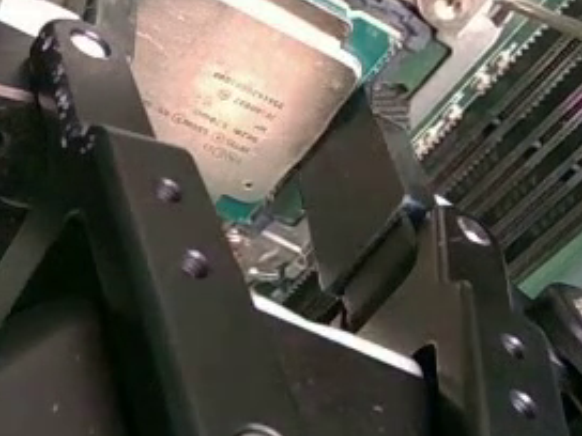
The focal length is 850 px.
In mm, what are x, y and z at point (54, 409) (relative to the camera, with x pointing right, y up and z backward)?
(-19, -15, -68)

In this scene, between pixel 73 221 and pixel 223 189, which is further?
pixel 223 189

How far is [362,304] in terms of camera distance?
12.6 centimetres

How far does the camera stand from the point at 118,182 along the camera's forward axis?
8.3 centimetres

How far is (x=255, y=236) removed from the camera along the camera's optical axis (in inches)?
7.21

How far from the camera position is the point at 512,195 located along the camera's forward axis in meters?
0.182

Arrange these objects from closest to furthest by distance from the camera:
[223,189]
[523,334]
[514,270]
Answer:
[523,334]
[223,189]
[514,270]

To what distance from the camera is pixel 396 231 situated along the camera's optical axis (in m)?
0.127

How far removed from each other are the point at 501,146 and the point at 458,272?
0.067 meters

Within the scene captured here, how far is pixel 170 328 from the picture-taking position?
7.1 cm

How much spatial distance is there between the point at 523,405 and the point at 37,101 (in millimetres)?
66

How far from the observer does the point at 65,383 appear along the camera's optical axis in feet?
0.231

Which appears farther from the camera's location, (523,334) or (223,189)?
(223,189)

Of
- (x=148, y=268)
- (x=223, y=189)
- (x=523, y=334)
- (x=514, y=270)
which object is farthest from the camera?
(x=514, y=270)

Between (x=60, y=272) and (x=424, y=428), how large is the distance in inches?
1.62

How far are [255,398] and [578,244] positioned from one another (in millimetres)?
138

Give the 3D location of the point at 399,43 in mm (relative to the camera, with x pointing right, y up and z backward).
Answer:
(19, 31, -152)

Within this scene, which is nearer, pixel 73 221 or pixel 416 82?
pixel 73 221

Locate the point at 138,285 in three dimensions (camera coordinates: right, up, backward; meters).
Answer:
(-0.013, -0.006, -0.075)

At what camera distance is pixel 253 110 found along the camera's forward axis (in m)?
0.150

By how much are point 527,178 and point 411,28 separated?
0.149 ft

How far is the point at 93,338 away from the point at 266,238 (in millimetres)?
109

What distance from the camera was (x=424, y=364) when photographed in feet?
0.338
